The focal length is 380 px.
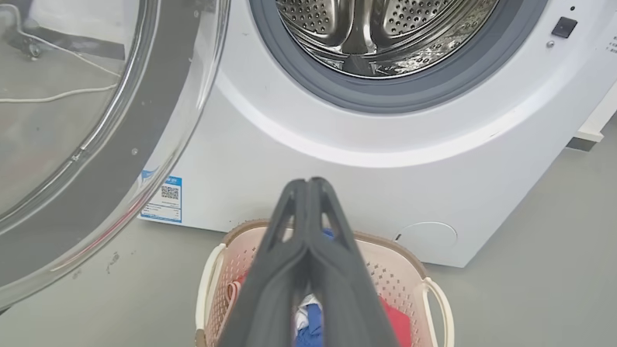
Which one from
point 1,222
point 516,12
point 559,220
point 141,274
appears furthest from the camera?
point 559,220

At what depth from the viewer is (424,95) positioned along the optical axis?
1.646 feet

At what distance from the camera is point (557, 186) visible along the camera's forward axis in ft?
3.48

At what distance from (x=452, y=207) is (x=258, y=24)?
0.41 meters

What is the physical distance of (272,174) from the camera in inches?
22.93

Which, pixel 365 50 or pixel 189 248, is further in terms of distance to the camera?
pixel 365 50

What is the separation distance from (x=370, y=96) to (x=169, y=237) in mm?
436

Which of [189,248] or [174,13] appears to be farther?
[189,248]

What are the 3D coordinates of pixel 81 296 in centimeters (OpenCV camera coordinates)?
(-34.2, 18.6, 58.4)

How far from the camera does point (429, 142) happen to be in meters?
0.55

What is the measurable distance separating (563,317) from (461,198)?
0.38 m

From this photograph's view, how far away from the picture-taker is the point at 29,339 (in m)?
0.53

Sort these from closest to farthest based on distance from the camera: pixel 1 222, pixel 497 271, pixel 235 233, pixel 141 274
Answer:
pixel 1 222
pixel 235 233
pixel 141 274
pixel 497 271

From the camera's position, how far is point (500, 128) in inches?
20.28

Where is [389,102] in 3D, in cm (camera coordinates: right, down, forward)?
(11.0, -9.7, 51.1)

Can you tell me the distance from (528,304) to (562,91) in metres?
0.47

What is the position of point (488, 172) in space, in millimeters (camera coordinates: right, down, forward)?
(271, -1, 563)

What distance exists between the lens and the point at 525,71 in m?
0.47

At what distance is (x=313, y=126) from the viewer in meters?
0.54

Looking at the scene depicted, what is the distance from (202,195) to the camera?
62.0 cm

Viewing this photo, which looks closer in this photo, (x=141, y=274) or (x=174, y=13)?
(x=174, y=13)

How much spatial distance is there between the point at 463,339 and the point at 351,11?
0.68m

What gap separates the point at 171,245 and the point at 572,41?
2.215ft
